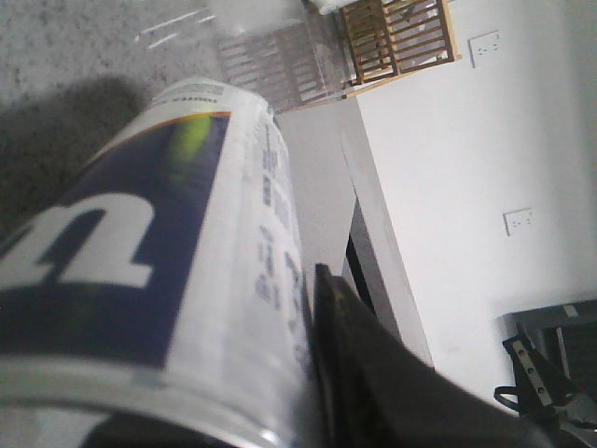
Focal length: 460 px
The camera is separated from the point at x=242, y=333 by 74 millimeters.
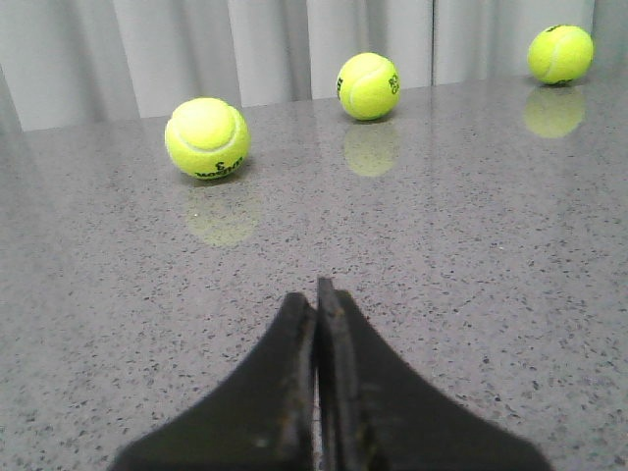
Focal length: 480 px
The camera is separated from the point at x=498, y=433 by 61 millimeters.
